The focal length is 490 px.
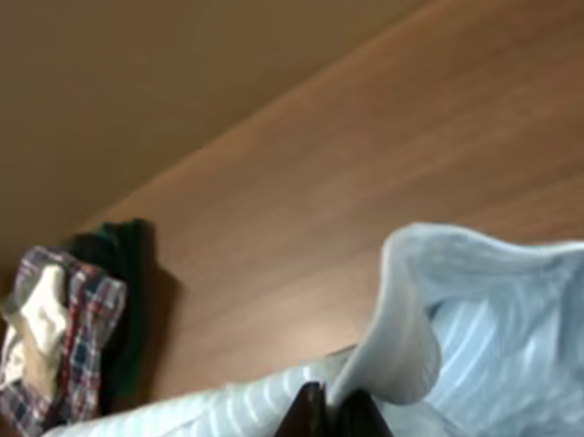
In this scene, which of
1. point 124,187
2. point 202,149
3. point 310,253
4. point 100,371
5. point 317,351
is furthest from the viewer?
point 124,187

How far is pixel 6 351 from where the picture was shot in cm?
69.0

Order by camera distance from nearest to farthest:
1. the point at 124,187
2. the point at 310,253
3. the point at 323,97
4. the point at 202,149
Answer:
1. the point at 310,253
2. the point at 323,97
3. the point at 202,149
4. the point at 124,187

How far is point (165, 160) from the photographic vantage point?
0.699 m

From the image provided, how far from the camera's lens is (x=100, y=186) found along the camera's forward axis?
2.438ft

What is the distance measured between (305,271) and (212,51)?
247 mm

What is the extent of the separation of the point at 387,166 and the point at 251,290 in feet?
0.683

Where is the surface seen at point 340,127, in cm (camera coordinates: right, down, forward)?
(5.3, -9.9, 52.8)

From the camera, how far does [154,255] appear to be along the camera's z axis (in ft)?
2.282

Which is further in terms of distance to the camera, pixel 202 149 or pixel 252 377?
pixel 202 149

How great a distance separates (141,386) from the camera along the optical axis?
650 mm

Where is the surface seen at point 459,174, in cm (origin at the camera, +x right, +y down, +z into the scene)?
(15.0, -4.0, 42.5)

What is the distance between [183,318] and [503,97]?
0.447m

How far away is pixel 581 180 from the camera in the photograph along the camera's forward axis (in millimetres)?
356

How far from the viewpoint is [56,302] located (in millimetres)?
628

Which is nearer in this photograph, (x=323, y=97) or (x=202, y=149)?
(x=323, y=97)

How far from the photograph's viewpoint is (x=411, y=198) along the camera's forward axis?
17.74 inches

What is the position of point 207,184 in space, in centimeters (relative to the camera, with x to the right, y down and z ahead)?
(-10.8, -4.4, 65.6)

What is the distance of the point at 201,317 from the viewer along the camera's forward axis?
23.76 inches

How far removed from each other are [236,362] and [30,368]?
27.7 cm

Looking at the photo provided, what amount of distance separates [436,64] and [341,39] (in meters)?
0.112

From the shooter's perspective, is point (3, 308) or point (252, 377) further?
point (3, 308)

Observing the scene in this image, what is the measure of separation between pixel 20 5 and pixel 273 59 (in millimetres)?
232
